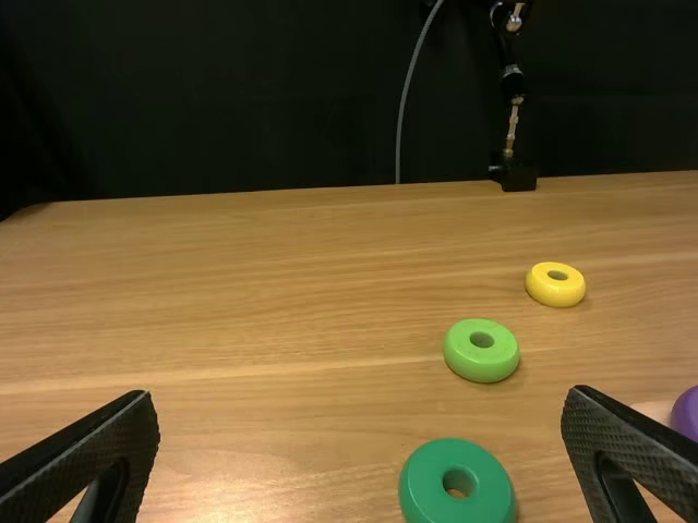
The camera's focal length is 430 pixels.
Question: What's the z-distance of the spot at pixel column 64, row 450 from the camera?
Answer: ~63 mm

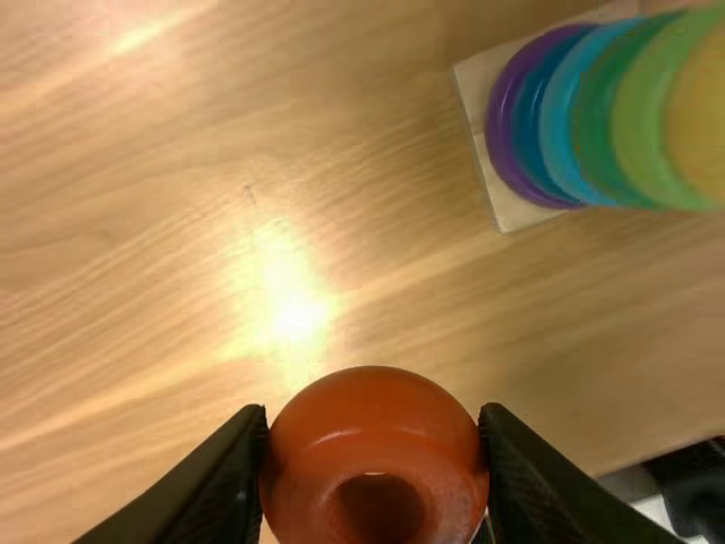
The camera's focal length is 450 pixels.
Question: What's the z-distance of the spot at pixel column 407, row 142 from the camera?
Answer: ~226 mm

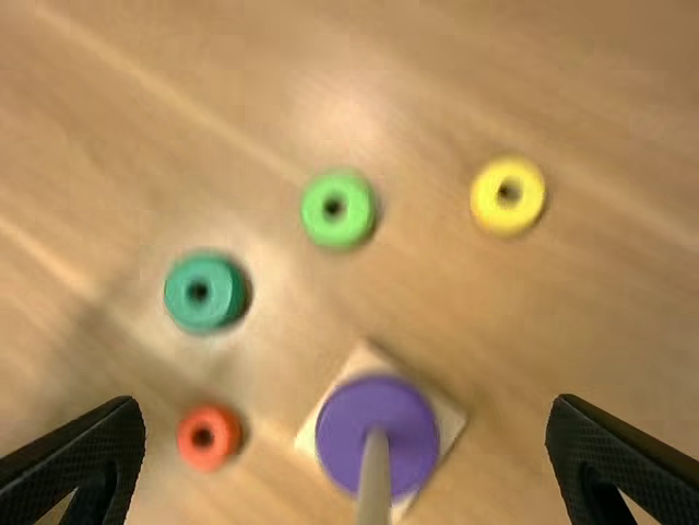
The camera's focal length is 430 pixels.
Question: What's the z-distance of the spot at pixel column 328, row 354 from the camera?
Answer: ~303 mm

